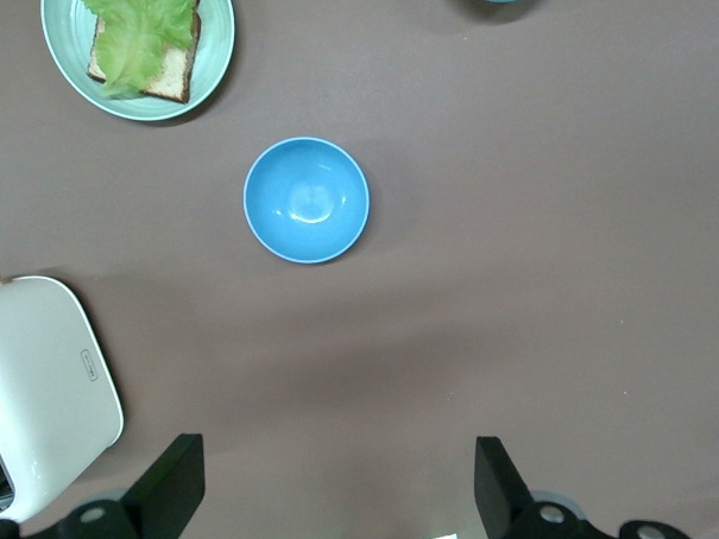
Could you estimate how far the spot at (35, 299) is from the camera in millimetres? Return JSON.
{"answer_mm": 504}
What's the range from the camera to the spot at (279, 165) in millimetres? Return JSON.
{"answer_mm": 511}
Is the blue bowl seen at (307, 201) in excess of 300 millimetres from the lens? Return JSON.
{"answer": true}
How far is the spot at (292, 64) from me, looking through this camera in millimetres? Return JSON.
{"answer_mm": 521}
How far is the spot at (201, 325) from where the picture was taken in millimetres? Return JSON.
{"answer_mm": 574}
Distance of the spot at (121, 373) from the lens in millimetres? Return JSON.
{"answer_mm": 585}
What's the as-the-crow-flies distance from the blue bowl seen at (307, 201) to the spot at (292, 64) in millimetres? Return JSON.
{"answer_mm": 154}
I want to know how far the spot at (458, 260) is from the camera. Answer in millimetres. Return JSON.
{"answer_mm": 562}
